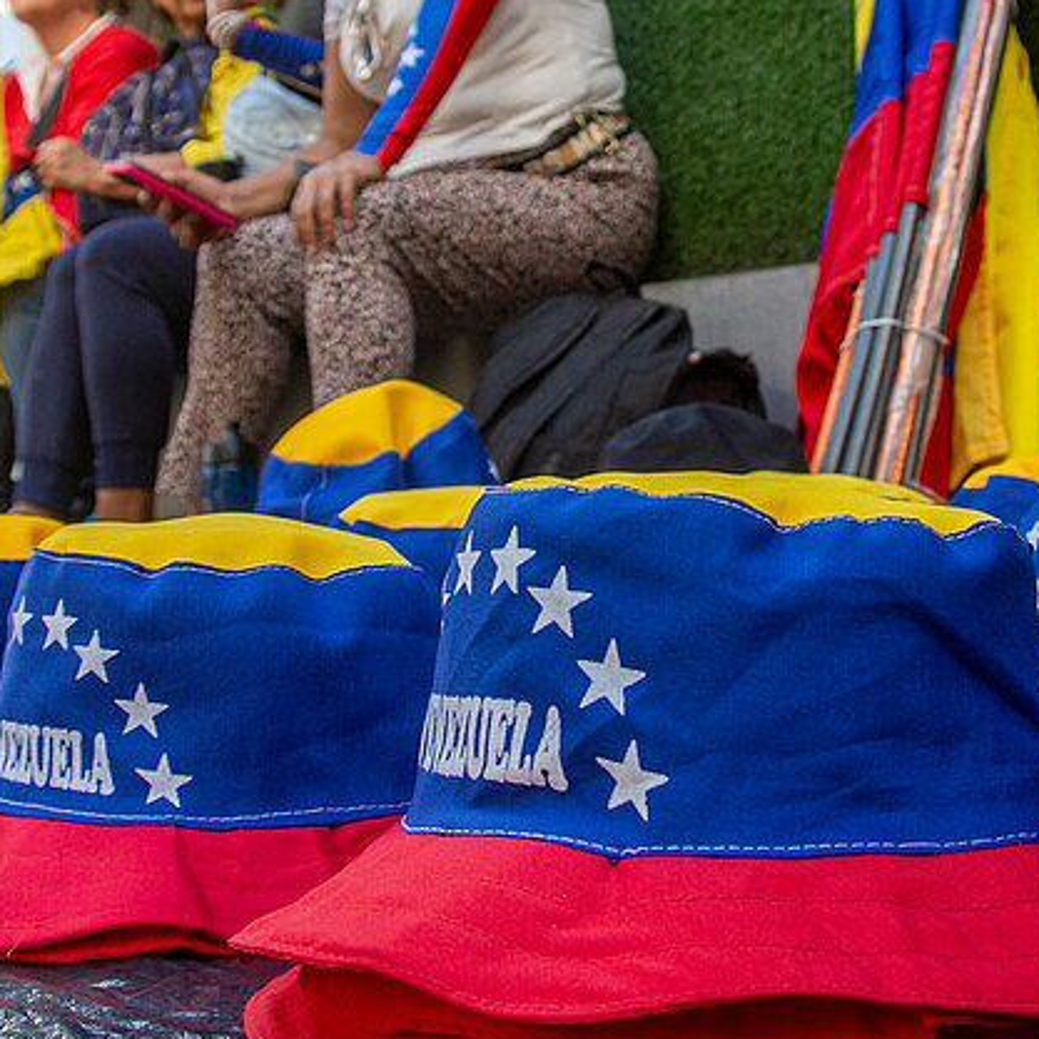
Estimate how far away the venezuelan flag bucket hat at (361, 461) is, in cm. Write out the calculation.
Edges: (254, 507), (486, 450)
Real size ≈ 25.3 cm
Size in pixels = sqrt((486 - 254)^2 + (507 - 450)^2) = 239 px
Focal length ≈ 1780 px
Depth = focal length * real size / size in pixels = 1780 * 25.3 / 239 = 188.4 cm
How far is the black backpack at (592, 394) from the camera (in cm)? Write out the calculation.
Edges: (475, 387), (674, 385)
Real size ≈ 25.9 cm
Size in pixels = sqrt((674 - 475)^2 + (387 - 385)^2) = 199 px
Depth = focal length * real size / size in pixels = 1780 * 25.9 / 199 = 231.7 cm
